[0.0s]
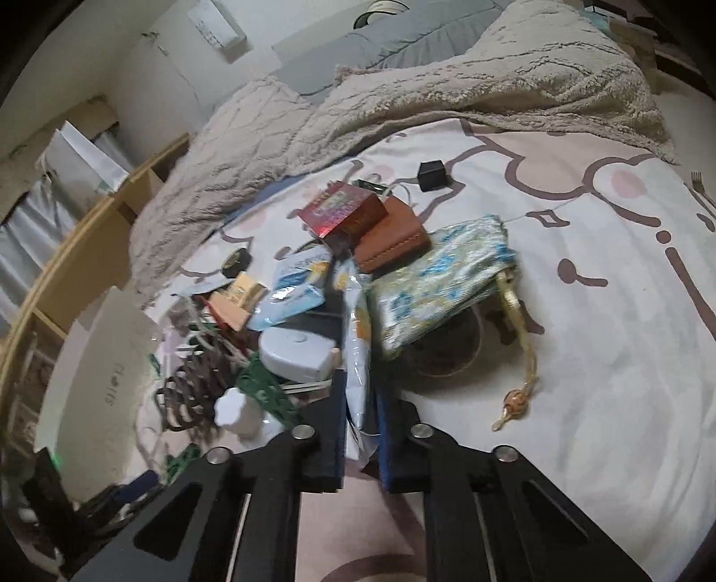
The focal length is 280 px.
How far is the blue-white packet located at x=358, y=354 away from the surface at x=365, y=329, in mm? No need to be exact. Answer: 13mm
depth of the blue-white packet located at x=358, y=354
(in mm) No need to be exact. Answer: 115mm
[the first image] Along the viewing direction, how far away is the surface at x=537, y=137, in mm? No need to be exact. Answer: 223mm
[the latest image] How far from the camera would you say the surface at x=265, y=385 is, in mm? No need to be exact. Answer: 155mm
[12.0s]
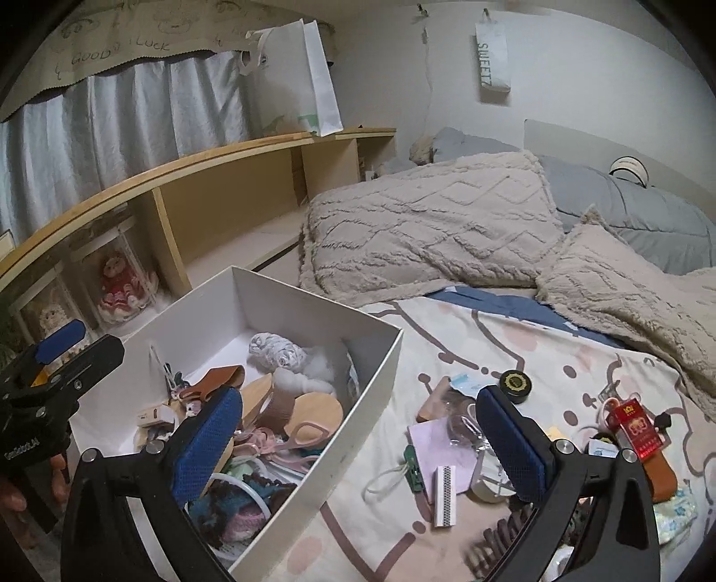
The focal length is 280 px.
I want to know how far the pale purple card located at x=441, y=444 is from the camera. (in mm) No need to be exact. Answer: 269mm
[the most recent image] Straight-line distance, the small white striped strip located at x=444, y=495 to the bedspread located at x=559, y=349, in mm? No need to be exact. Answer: 302mm
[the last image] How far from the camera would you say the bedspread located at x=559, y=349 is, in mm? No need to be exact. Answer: 356mm
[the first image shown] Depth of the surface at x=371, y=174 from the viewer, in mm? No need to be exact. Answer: 318mm
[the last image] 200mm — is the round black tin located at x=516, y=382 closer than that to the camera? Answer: No
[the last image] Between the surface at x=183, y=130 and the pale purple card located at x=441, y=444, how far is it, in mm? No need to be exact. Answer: 976mm
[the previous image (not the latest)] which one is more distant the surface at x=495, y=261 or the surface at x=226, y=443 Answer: The surface at x=226, y=443
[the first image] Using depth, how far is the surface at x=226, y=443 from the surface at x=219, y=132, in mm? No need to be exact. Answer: 732mm
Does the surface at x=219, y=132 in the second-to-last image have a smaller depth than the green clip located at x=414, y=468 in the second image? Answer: No
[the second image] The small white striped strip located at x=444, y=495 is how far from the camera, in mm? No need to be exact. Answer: 211mm
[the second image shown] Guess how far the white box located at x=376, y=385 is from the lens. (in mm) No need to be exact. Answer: 236mm
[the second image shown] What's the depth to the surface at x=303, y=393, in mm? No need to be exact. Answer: 309mm
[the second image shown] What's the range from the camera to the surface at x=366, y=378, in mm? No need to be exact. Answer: 333mm
